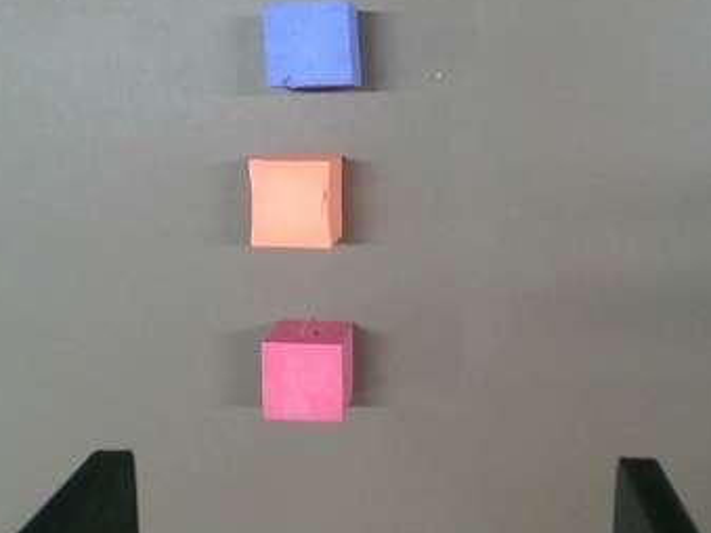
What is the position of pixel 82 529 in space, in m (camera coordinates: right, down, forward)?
(-0.043, 0.041, 0.136)

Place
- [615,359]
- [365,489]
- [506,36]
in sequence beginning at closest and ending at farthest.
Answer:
1. [506,36]
2. [615,359]
3. [365,489]

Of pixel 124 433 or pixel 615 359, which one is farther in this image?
pixel 124 433

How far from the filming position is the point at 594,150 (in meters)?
0.610

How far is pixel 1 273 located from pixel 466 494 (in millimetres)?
418

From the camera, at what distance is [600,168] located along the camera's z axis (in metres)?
0.612

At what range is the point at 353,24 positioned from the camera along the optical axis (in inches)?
22.82

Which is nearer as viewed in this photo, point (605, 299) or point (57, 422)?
point (605, 299)

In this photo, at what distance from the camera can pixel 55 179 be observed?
0.663 meters

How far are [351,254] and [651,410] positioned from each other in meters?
0.271

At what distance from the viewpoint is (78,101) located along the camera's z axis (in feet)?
2.127

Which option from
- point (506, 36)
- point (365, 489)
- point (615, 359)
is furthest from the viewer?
point (365, 489)

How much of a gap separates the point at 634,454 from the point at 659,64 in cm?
31.2

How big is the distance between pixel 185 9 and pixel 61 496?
0.544 m

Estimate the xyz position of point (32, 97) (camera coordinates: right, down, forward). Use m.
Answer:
(-0.253, -0.133, 0.652)

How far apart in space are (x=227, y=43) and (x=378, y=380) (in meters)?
0.292

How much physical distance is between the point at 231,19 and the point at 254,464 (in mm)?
359

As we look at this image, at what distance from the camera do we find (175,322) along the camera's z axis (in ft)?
2.218

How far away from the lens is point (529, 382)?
0.652 m

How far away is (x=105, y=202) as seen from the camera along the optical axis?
662 millimetres

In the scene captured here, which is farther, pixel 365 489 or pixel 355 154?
pixel 365 489

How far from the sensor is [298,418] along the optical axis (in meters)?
0.617

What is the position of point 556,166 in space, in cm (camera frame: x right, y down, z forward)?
(15.6, -7.7, 61.6)
